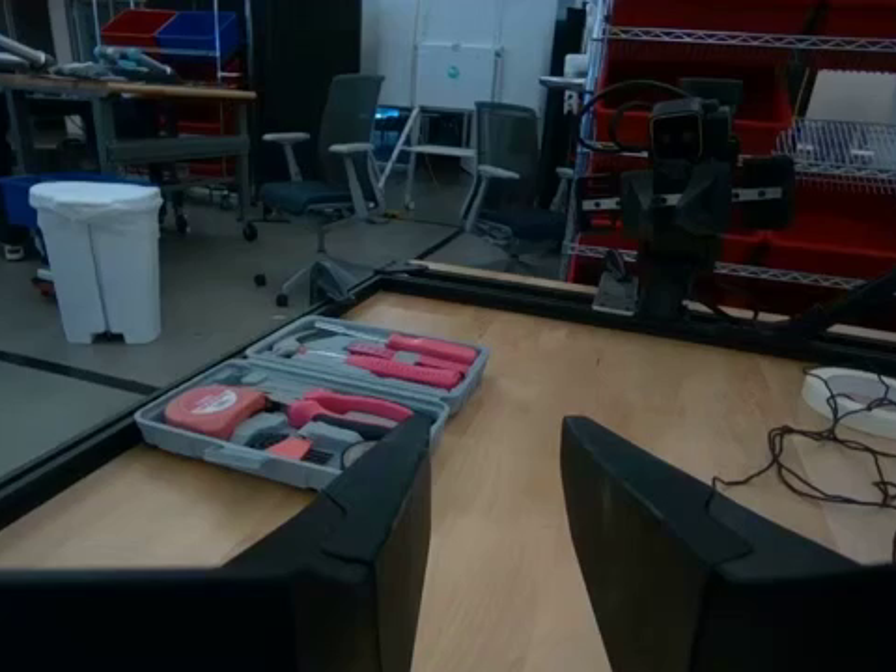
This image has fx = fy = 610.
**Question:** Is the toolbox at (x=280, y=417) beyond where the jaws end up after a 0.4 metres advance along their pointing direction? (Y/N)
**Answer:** N.

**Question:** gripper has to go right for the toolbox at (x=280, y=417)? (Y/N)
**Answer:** N.

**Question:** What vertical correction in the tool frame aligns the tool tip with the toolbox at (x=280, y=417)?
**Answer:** 0.151 metres down.

